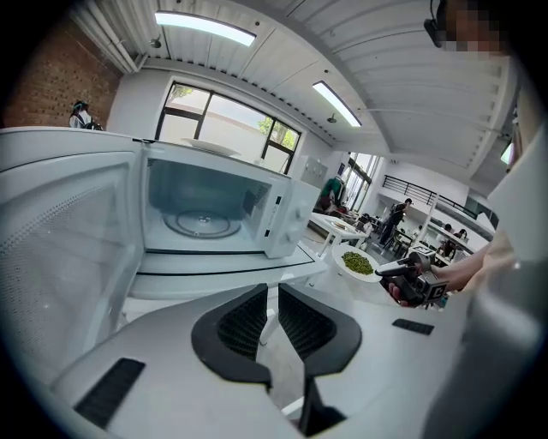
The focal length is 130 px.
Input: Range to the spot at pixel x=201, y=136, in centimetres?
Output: 245.8cm.
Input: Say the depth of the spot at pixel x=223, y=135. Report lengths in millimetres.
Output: 2682mm.
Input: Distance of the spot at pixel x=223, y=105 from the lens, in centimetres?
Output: 232.8cm.
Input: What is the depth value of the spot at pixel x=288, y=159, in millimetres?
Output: 3758mm.
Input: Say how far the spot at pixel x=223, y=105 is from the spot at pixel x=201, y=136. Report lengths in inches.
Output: 36.4in.
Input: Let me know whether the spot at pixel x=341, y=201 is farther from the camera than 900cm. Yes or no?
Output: No.
